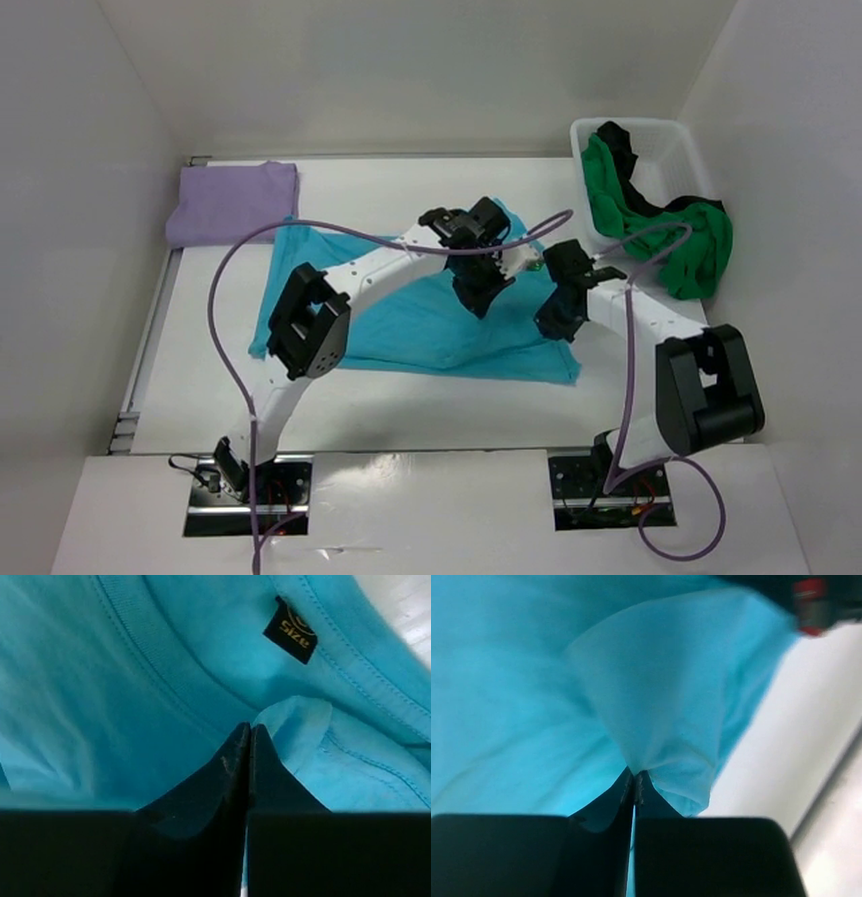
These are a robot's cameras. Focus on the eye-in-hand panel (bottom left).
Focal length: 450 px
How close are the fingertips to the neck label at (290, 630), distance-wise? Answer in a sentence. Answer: Right now, the neck label at (290, 630) is 3.7 cm from the gripper tips.
